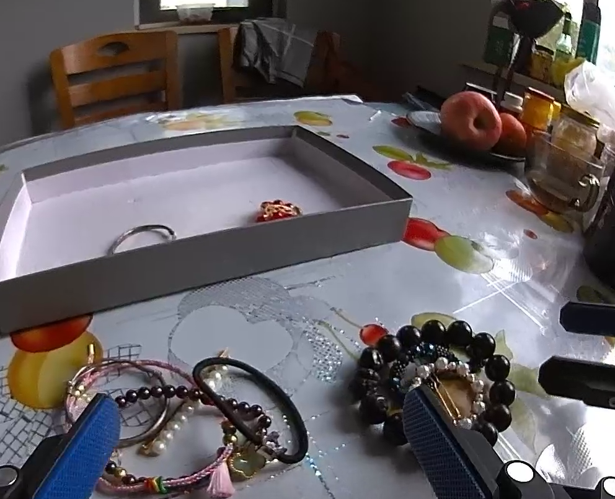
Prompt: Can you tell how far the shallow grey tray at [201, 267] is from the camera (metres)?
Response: 0.213 metres

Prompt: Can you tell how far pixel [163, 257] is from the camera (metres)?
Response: 0.195 metres

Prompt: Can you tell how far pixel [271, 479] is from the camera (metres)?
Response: 0.130 metres

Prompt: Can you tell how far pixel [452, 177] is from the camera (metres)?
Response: 0.431 metres

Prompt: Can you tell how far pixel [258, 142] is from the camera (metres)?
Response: 0.393 metres

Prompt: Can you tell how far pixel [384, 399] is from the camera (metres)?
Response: 0.156 metres

